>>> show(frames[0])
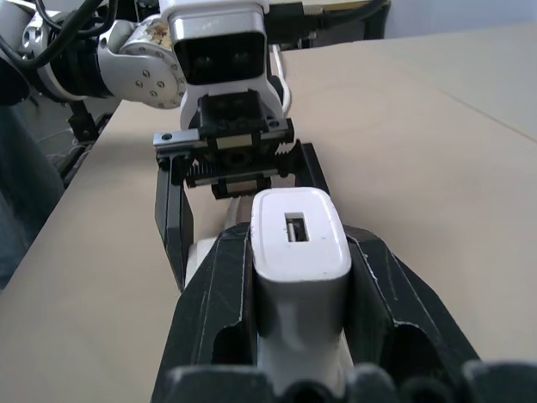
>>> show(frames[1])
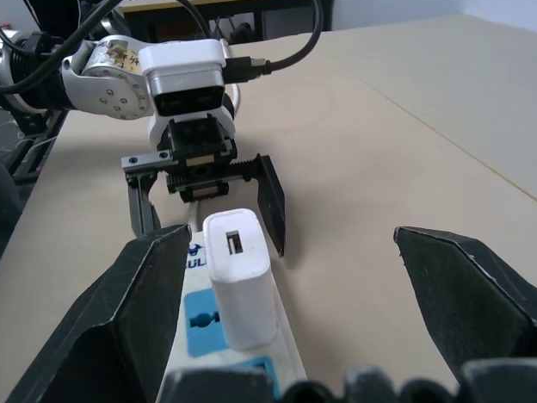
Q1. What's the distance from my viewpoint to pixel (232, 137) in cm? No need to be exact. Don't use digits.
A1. Twenty-seven centimetres.

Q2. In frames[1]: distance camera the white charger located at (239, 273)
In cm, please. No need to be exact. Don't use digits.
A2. Fifteen centimetres.

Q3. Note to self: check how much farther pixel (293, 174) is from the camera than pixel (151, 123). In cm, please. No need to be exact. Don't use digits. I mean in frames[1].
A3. Six centimetres.

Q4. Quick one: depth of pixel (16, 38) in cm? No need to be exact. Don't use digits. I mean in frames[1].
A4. Twenty-seven centimetres.

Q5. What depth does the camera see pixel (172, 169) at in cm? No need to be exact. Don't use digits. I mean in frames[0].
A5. Sixteen centimetres.

